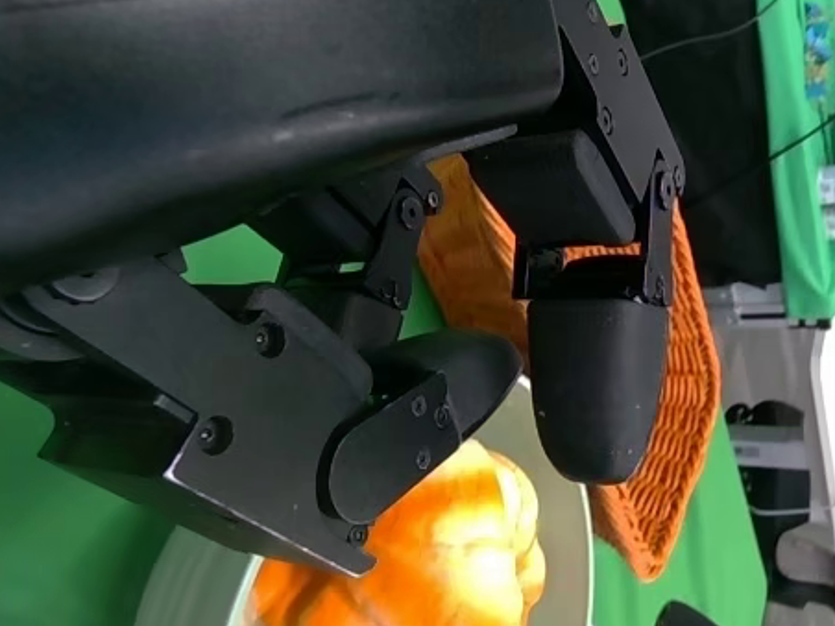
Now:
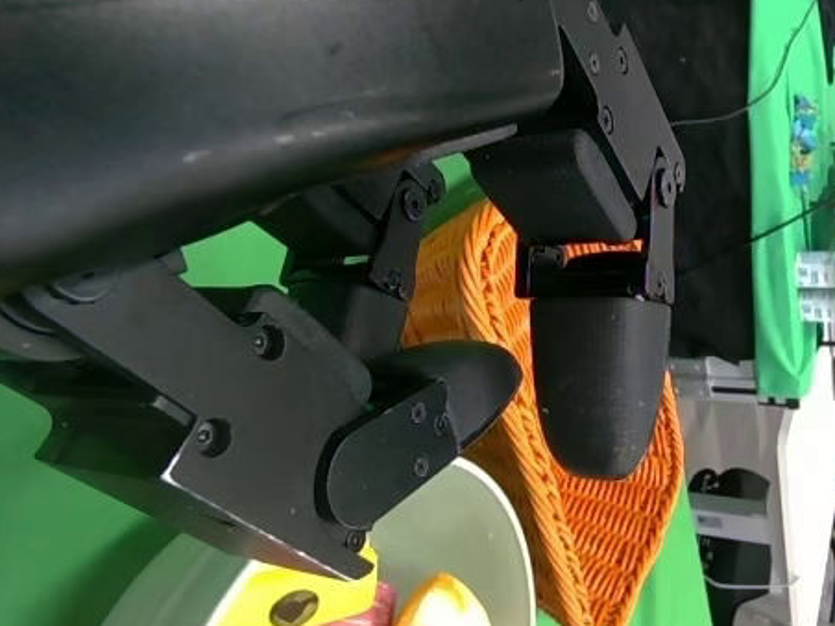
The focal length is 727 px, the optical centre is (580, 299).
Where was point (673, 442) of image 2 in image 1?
[708, 358]
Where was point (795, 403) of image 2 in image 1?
[826, 323]
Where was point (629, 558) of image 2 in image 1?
[672, 476]
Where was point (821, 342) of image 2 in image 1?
out of view
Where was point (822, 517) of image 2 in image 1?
out of view
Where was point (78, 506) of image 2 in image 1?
hidden
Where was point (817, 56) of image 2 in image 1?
out of view
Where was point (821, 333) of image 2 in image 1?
out of view
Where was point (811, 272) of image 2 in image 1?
out of view
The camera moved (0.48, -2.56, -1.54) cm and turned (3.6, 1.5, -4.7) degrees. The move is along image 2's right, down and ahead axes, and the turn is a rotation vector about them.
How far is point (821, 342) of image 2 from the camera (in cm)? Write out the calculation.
Match in image 1: out of view, so can't triangulate
Depth: about 115.8 cm
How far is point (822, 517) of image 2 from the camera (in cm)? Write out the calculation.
Match in image 1: out of view, so can't triangulate
Depth: about 149.6 cm
